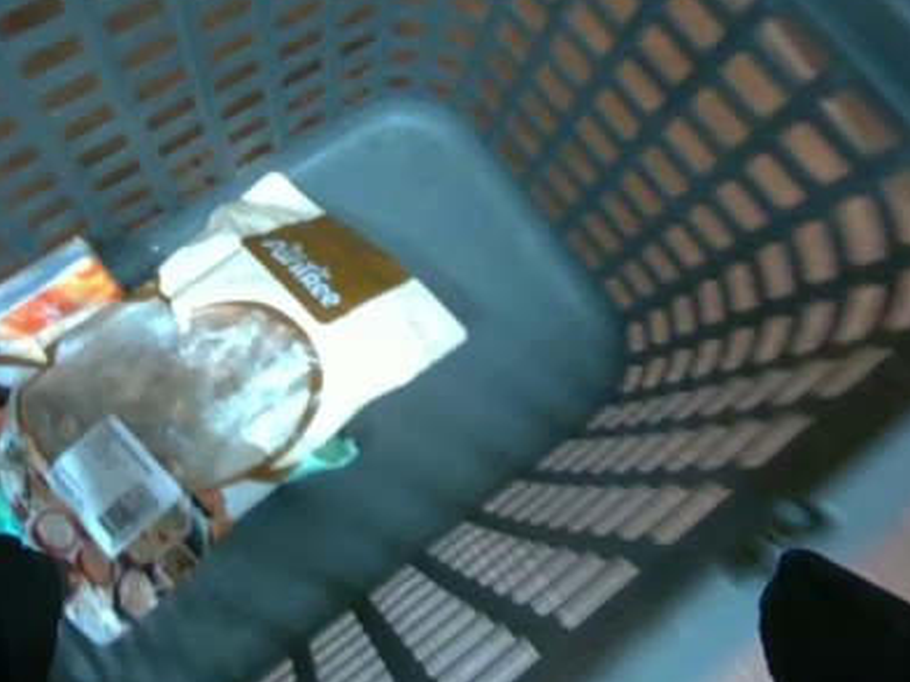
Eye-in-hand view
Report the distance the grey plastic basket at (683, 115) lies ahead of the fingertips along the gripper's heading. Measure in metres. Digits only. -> 0.262
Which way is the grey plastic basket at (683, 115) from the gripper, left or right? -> right
